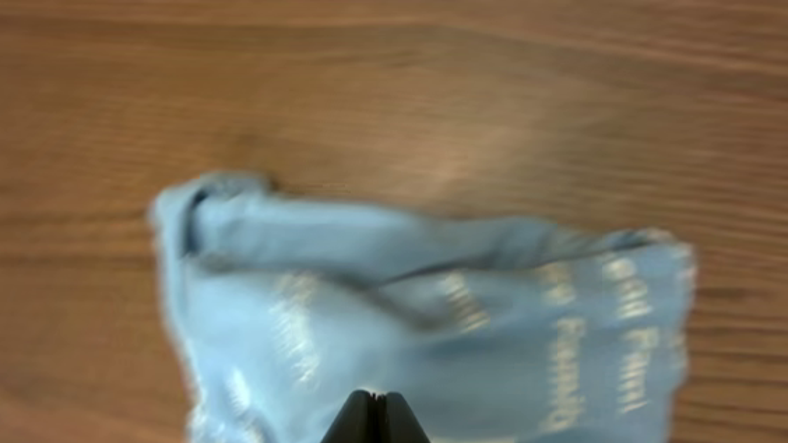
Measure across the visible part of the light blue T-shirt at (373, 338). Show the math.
Actual span ≈ 23.8 cm
Opposite edges: (172, 338), (682, 338)
Apparent span = 682 - 172 = 510 px
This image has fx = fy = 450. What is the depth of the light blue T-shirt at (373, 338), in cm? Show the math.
Distance from the camera = focal length × actual span / apparent span = 450 × 23.8 / 510 = 21.0 cm
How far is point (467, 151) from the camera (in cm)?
20.9
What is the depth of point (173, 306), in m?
0.223
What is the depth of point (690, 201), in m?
0.193
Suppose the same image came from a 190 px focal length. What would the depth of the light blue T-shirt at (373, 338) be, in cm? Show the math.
Distance from the camera = focal length × actual span / apparent span = 190 × 23.8 / 510 = 8.9 cm
